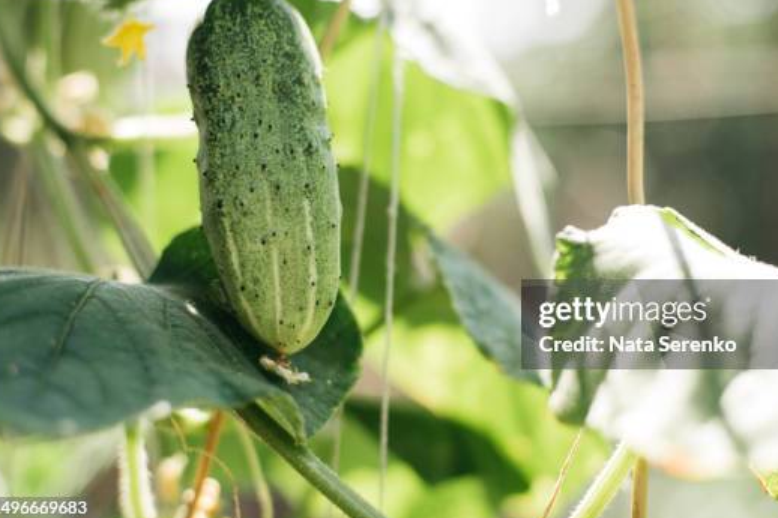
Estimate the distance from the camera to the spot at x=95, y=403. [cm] 46.5
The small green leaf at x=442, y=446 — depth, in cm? 77.9
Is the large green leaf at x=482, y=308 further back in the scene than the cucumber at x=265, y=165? Yep
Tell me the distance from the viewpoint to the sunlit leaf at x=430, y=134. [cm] 82.2
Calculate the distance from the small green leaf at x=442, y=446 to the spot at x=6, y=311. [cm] 31.7
